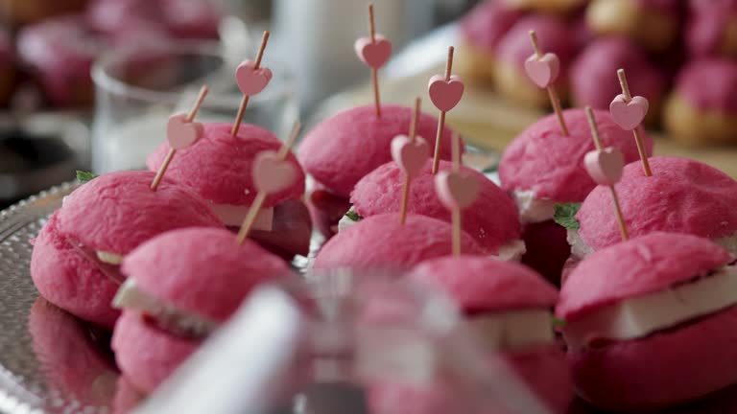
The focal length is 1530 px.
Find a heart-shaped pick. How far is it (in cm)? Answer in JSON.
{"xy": [456, 189], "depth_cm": 45.4}
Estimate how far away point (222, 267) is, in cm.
44.5
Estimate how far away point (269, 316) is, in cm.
39.9
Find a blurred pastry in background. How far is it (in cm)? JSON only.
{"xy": [605, 75], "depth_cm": 85.1}
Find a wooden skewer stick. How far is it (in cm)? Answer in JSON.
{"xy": [611, 187], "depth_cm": 48.5}
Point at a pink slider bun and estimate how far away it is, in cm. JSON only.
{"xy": [109, 232], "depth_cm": 48.4}
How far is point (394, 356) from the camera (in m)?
0.406
